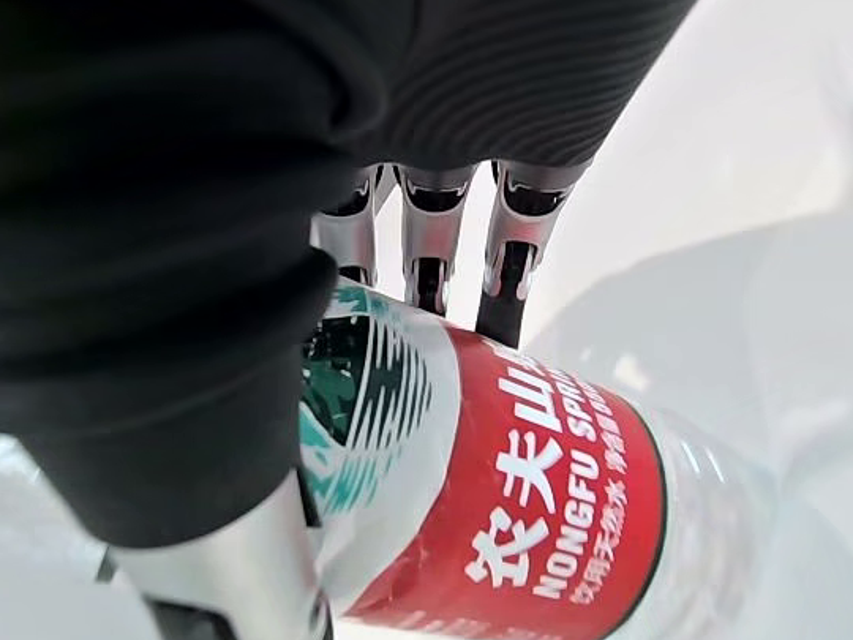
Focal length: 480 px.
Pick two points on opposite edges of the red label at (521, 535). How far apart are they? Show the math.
Physical span ≈ 6.4 cm
Opposite edges: (484, 639), (577, 381)
Span in the image = √((577 − 484)² + (639 − 381)²) = 274 px
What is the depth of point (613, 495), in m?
0.109
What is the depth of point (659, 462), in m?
0.121
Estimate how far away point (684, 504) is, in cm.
12.2
